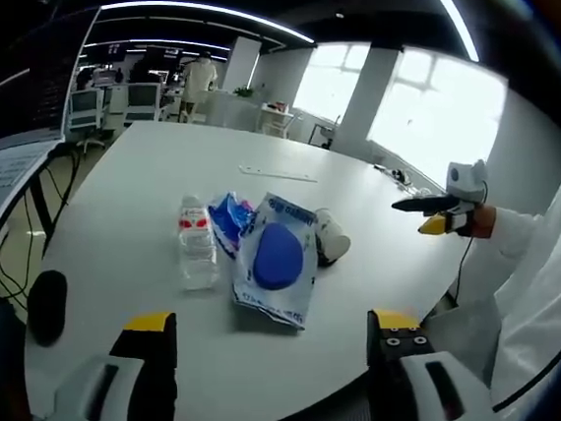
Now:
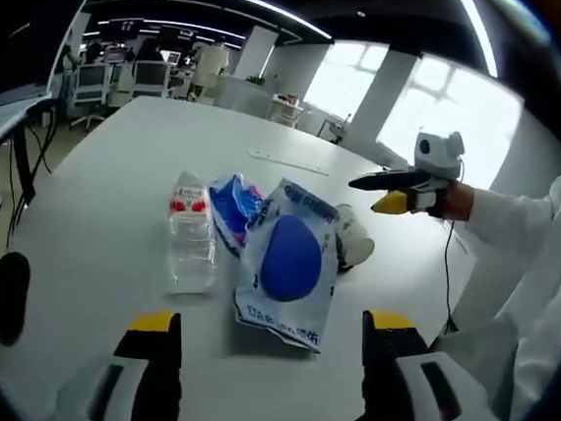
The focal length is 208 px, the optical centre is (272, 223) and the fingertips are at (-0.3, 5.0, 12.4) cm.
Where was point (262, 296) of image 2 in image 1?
[254, 286]
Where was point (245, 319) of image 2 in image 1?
[241, 301]
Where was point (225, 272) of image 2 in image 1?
[226, 270]
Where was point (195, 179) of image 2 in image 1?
[196, 201]
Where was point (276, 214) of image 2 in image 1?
[262, 223]
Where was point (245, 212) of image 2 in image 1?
[239, 224]
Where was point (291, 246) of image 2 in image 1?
[277, 247]
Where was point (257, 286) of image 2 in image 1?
[250, 279]
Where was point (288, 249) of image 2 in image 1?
[275, 249]
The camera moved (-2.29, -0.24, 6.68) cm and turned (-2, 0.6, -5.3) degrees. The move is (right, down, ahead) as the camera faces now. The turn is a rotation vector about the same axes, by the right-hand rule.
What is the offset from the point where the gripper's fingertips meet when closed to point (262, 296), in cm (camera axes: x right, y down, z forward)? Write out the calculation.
In image 1: (254, 286)
Lens distortion: small
Without the rotation = (254, 286) rotated by (2, -0.6, 5.3) degrees = (247, 276)
Disparity in y = 276 - 296 = -20 px
Pixels from centre = 276 - 223 = 53 px
Depth = (focal length * move down - pixels from centre * move ahead) / disparity = (208 * (-0.24) - 53 * 6.68) / (-20) = (-49.92 - 354.04) / (-20) = -403.96 / (-20) = 20.2 cm
Right of the camera: about -1.0 cm
Down from the camera: about 7.4 cm
From the fingertips = (right, down, depth) - fingertips = (-1.0, 7.4, 20.2) - (-0.3, 5.0, 12.4) = (-0.7, 2.4, 7.8) cm
If I closed now, would that point be between the fingertips? no
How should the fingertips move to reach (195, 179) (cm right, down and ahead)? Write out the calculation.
In image 1: (196, 201)
Lens distortion: small
Without the rotation = (196, 201) rotated by (2, -0.6, 5.3) degrees = (196, 186)
Disparity in y = 186 - 179 = 7 px, too small to triangulate
Depth by eye: about 27.1 cm
Right of the camera: about -10.7 cm
Down from the camera: about -6.2 cm
From the fingertips = (right, down, depth) - fingertips = (-10.7, -6.2, 27.1) - (-0.3, 5.0, 12.4) = (-10.4, -11.2, 14.7) cm
If I closed now, would that point be between the fingertips? no
